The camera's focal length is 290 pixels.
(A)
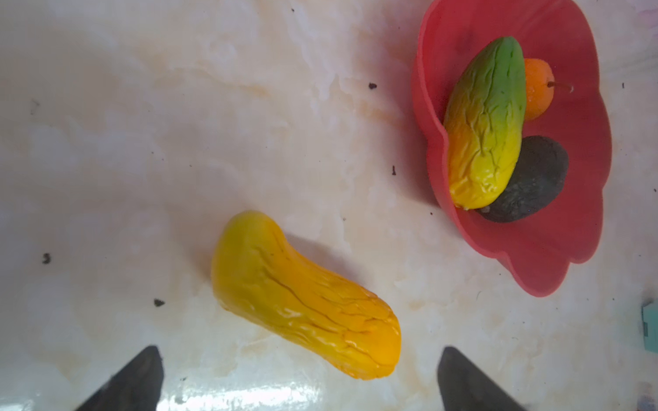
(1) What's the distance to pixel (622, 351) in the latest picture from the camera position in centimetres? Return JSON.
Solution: {"result_cm": 43.5}
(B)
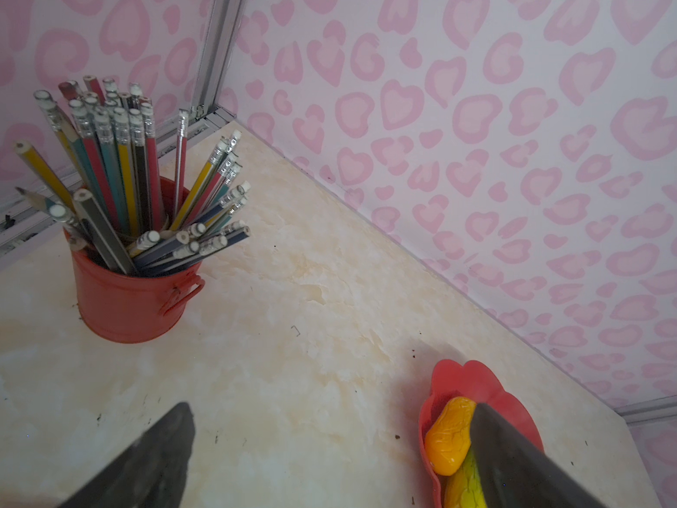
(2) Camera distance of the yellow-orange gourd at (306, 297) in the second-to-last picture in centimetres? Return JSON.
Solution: {"result_cm": 13.5}
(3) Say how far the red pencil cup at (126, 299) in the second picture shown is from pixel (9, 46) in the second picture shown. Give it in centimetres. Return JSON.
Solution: {"result_cm": 23.7}
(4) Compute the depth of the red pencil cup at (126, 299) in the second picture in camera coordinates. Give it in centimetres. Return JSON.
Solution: {"result_cm": 20.8}
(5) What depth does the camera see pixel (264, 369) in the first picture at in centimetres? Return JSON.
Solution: {"result_cm": 16.6}
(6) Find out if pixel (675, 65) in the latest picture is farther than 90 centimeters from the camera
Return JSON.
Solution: {"result": false}
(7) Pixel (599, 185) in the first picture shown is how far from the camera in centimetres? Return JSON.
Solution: {"result_cm": 29.4}
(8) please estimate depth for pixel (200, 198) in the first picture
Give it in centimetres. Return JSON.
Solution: {"result_cm": 14.9}
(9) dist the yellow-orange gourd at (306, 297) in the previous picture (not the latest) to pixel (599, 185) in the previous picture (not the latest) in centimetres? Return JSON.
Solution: {"result_cm": 30.4}
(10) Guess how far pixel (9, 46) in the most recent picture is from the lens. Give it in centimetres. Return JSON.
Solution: {"result_cm": 24.0}
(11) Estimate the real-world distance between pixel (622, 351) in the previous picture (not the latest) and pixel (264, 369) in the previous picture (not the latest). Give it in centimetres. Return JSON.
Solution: {"result_cm": 50.4}
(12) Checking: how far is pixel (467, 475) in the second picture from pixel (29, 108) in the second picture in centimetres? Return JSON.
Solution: {"result_cm": 59.6}
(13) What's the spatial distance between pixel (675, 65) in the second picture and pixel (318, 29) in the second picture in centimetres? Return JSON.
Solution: {"result_cm": 48.2}
